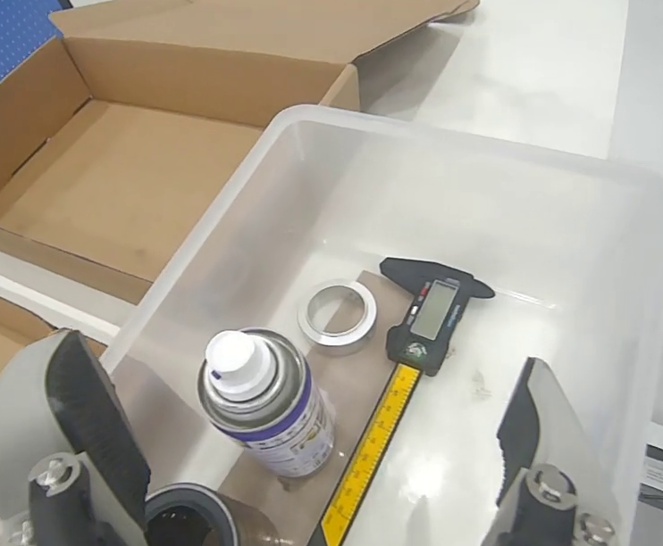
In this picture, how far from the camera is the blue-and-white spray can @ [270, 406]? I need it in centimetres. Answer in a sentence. The range from the camera to the blue-and-white spray can @ [270, 406] is 14.9 cm.
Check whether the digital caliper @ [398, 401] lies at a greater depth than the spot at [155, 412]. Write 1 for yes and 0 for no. 1
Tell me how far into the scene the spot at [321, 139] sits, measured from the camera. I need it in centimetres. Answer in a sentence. In camera coordinates, the spot at [321, 139] has a depth of 25.3 cm.
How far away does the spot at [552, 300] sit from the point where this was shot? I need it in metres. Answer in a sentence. Measured from the camera, the spot at [552, 300] is 0.267 m away.
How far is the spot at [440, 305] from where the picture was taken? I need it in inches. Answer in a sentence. The spot at [440, 305] appears at a camera distance of 10.2 in.
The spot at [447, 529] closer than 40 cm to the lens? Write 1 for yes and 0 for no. 1
